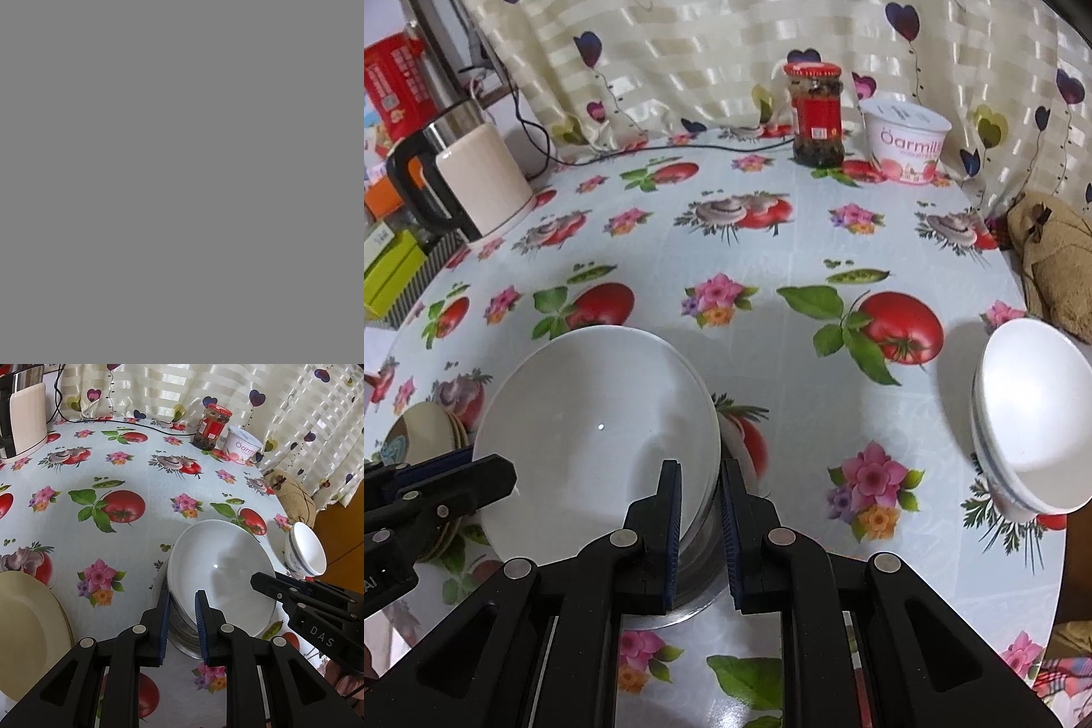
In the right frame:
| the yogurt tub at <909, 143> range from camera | 0.285 m |
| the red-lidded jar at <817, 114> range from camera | 0.304 m |
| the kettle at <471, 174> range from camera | 0.331 m |
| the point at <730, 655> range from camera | 0.134 m |
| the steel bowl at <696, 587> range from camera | 0.129 m |
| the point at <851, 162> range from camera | 0.373 m |
